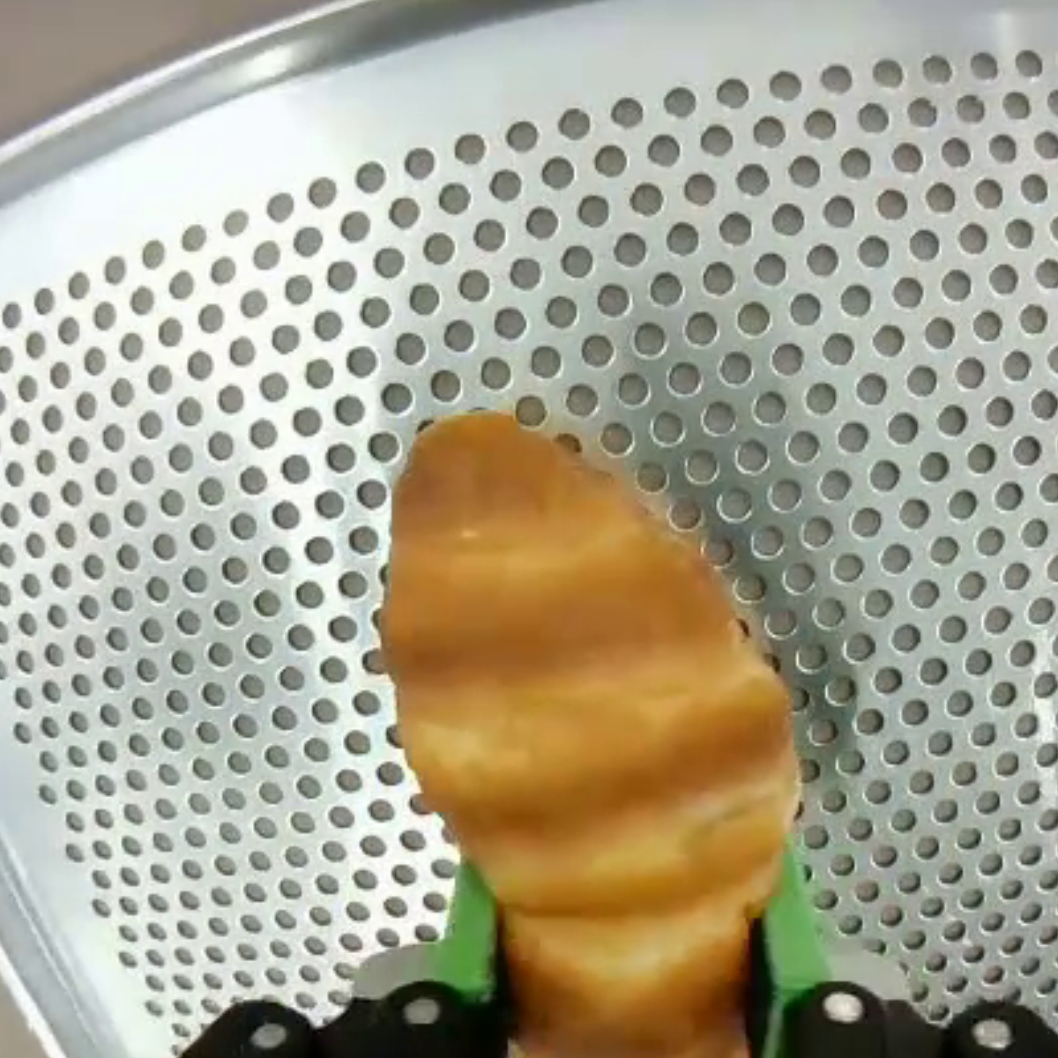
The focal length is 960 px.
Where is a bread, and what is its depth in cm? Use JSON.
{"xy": [599, 739], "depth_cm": 11.3}
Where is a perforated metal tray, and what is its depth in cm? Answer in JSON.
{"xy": [956, 284], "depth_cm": 13.9}
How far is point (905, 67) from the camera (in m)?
0.127
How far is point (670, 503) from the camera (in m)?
0.150
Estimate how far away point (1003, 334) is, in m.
0.140
